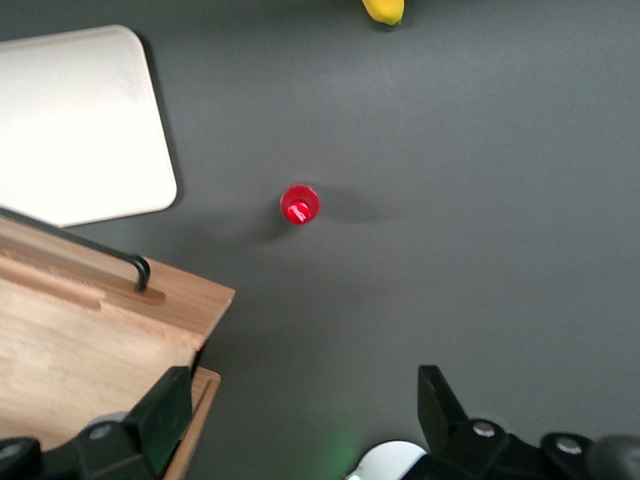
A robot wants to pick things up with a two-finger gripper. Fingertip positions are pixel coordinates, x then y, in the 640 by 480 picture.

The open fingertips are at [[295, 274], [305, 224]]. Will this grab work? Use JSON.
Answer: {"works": false, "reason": "finger_hits_object"}

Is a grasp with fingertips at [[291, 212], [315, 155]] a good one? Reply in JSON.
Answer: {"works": false, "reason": "finger_hits_object"}

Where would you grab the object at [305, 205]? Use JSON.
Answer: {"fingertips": [[291, 237], [310, 180]]}

